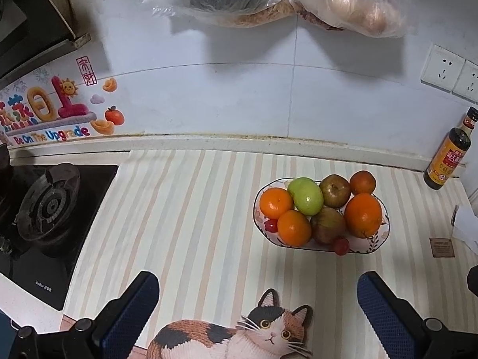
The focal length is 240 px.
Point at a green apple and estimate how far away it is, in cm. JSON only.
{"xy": [306, 194], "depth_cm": 39.8}
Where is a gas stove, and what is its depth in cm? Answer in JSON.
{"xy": [62, 207], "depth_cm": 46.4}
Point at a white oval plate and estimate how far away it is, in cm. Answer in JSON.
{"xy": [363, 246], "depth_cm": 42.0}
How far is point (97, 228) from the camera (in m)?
0.46
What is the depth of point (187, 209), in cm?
49.2
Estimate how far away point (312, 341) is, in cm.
34.4
